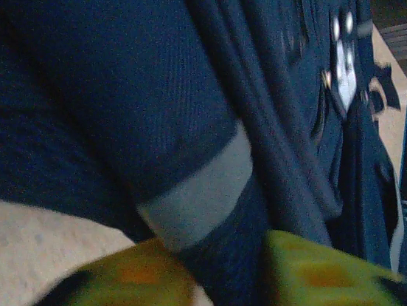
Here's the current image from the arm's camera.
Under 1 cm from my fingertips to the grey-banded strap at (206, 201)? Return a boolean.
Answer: False
